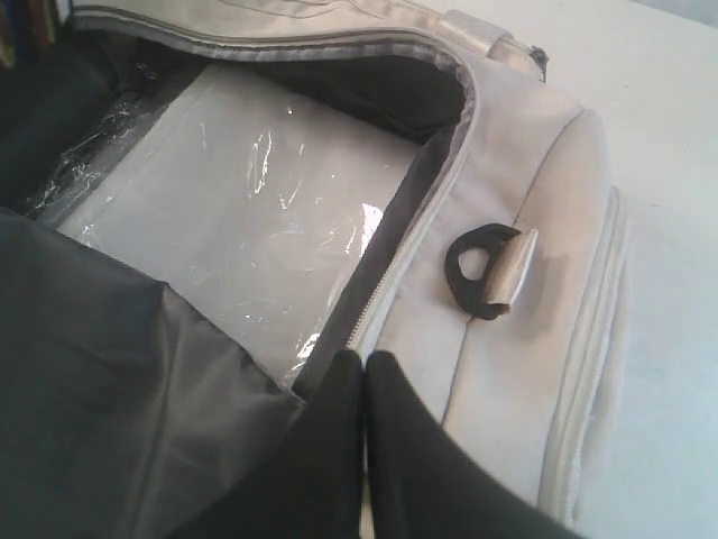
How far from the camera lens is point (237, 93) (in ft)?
1.44

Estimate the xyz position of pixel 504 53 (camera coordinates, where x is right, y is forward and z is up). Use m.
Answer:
(0.084, 0.317, 0.110)

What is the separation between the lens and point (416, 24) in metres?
0.36

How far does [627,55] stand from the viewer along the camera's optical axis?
1.767 feet

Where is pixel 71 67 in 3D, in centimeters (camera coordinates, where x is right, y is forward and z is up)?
(-19.8, 38.7, 12.4)

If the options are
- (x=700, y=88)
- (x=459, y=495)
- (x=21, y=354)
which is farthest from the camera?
(x=700, y=88)

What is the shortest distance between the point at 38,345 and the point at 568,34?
52.8 centimetres

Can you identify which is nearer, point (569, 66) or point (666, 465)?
point (666, 465)

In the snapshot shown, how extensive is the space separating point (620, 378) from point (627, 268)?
0.09m

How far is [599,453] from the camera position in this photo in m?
0.36

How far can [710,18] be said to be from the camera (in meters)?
0.61

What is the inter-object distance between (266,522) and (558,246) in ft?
0.69

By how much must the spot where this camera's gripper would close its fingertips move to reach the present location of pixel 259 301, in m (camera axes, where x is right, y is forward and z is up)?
(-0.065, 0.241, -0.002)

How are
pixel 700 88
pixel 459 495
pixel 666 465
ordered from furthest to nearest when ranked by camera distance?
1. pixel 700 88
2. pixel 666 465
3. pixel 459 495

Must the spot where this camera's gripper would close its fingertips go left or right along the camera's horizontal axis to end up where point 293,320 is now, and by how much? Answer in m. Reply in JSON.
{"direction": "left", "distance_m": 0.042}

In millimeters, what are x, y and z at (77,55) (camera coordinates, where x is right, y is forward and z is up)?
(-195, 390, 133)

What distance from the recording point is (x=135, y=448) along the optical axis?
0.28 metres

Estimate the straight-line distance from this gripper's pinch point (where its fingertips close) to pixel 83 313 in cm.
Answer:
23.7

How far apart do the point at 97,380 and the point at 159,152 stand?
184 millimetres

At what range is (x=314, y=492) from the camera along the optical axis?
6.8 cm

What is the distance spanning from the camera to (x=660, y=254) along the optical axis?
432mm

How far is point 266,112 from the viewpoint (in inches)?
16.87

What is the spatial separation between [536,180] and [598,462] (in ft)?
0.66

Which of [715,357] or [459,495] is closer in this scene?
[459,495]

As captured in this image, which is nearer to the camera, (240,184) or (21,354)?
(21,354)

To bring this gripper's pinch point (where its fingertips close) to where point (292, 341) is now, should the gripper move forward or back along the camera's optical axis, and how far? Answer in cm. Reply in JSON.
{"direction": "forward", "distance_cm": 22.5}

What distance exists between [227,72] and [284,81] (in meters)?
0.05
